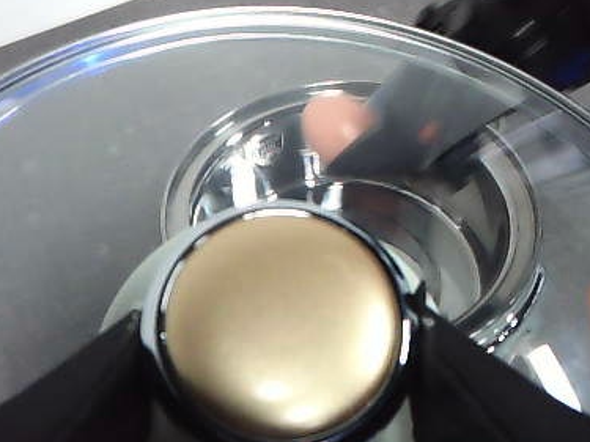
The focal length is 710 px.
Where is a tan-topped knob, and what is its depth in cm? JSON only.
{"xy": [283, 312], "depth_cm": 10.6}
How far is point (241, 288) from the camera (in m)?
0.108
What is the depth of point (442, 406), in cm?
10.3
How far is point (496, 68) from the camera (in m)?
0.217
